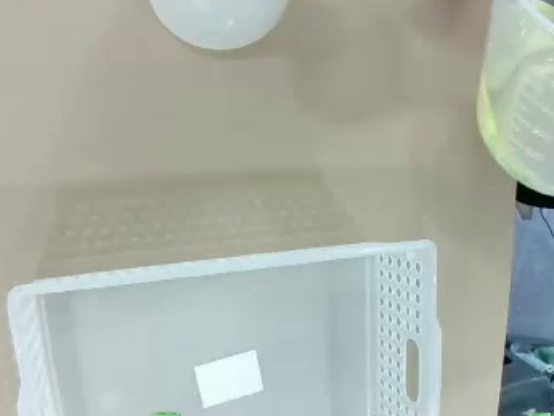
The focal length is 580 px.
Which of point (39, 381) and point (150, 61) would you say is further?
point (150, 61)

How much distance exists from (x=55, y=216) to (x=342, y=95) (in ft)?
0.77

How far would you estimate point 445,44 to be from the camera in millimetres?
481

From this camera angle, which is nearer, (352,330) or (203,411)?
(203,411)

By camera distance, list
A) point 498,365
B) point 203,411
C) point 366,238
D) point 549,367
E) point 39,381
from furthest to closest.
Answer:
point 549,367
point 498,365
point 366,238
point 203,411
point 39,381

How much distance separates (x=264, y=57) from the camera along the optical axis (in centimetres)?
42.7

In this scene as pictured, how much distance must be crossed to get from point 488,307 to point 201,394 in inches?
11.07

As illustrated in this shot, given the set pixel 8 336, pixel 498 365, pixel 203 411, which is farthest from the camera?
pixel 498 365

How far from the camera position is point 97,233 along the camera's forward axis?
0.39 meters

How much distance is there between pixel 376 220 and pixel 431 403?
15.3 cm

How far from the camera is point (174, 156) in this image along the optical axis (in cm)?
40.9

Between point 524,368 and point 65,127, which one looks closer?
point 65,127

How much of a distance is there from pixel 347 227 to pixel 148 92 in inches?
7.32

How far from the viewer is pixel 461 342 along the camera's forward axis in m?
0.51

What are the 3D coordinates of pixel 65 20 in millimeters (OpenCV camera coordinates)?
(-148, -132, 374)

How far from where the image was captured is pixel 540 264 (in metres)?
1.69

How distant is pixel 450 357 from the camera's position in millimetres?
510

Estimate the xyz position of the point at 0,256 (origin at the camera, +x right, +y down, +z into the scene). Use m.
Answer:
(-0.191, 0.028, 0.370)

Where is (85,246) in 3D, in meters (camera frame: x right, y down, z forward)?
(-0.133, 0.024, 0.391)

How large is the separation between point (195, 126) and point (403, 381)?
0.25m

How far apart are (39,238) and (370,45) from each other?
290mm

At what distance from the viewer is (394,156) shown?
0.47m

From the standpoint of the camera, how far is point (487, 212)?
51.0 centimetres
